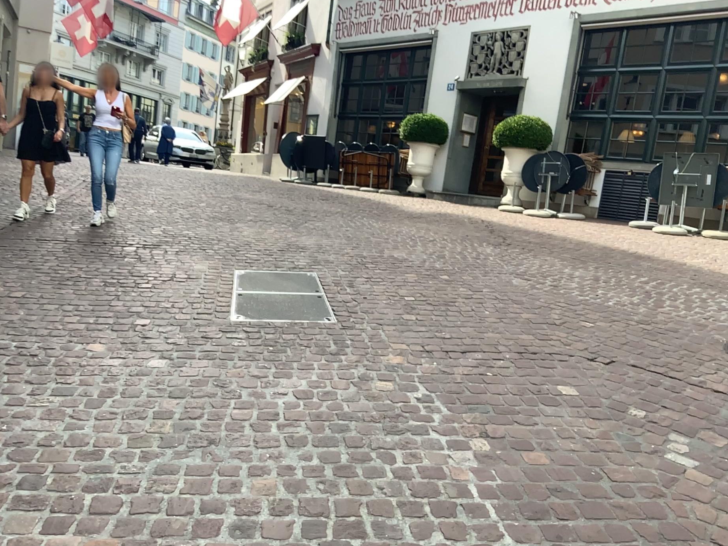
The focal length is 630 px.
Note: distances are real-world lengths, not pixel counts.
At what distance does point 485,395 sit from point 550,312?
1760mm

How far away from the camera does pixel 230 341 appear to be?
3.48 metres

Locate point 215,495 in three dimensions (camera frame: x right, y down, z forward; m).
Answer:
(-0.49, 0.74, 2.08)

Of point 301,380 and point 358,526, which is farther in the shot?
point 301,380

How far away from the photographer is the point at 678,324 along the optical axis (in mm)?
4601

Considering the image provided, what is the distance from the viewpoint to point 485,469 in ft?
7.90

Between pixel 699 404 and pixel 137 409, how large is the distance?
2677 millimetres

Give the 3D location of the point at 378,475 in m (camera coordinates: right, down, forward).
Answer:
(0.05, 0.74, 2.30)

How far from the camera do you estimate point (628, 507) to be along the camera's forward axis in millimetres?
2229

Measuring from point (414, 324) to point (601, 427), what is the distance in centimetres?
151

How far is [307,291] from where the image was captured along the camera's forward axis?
4.62 m

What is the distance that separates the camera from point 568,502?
2.24 meters

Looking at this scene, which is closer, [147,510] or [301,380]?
[147,510]

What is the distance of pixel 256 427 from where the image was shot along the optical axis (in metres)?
2.55

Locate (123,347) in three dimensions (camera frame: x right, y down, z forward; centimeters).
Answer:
(-125, 39, 327)

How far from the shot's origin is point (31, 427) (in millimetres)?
2425

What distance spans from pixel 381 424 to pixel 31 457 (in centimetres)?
133

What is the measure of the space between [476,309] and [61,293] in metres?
2.81

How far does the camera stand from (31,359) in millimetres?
3034

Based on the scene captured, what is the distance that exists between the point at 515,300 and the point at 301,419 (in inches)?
104
